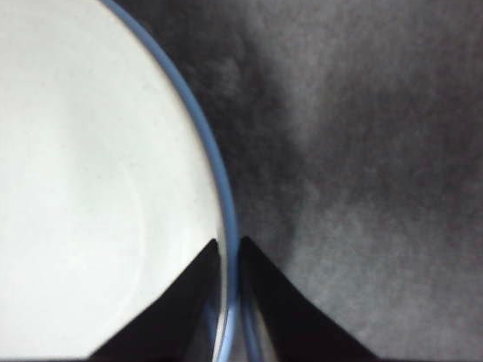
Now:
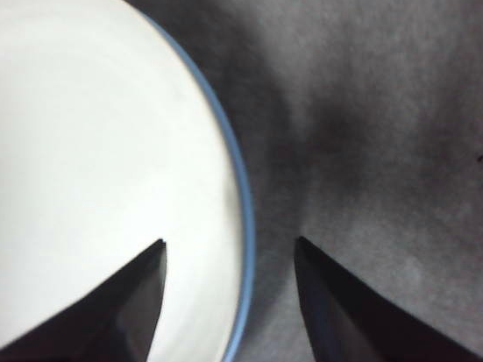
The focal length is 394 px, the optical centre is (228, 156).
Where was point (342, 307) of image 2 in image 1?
on the gripper
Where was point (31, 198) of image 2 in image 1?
out of view
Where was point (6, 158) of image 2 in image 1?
out of view
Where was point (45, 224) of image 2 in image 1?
out of view
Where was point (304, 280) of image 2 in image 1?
on the gripper
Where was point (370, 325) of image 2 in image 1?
on the gripper
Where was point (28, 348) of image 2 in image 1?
on the gripper
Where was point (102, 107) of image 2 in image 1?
out of view
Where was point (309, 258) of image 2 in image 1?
on the gripper
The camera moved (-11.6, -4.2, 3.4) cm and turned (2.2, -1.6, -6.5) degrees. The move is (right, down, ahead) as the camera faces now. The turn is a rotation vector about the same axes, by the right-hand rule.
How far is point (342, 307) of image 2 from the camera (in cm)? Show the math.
Same point in image 1: it moves with the camera, so can't triangulate
Estimated depth ≈ 8.2 cm
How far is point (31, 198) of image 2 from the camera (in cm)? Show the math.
Same point in image 1: out of view, so can't triangulate
Estimated depth ≈ 19.3 cm
